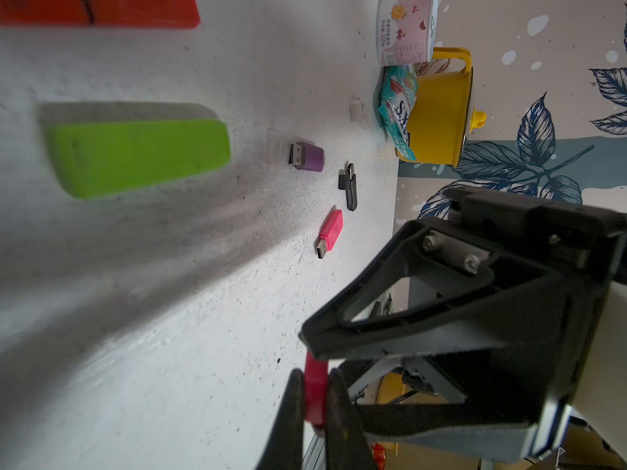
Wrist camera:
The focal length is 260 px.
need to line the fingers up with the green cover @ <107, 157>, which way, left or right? Left for the green cover @ <107, 157>.
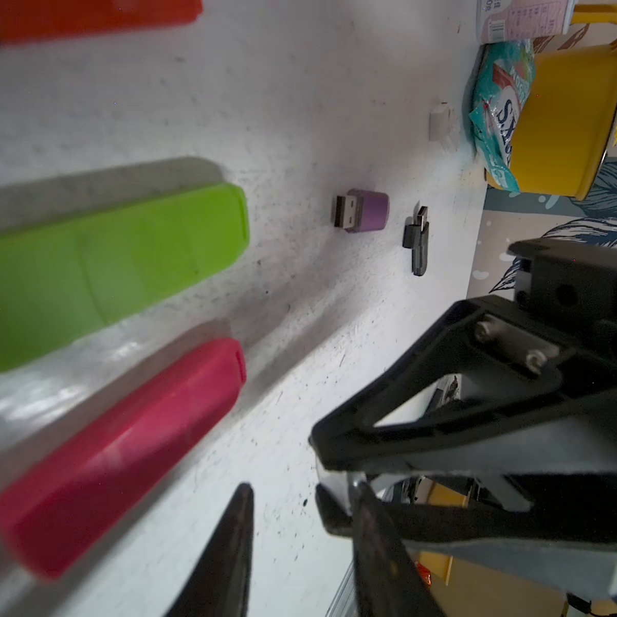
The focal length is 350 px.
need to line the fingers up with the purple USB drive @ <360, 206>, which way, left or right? Right for the purple USB drive @ <360, 206>.
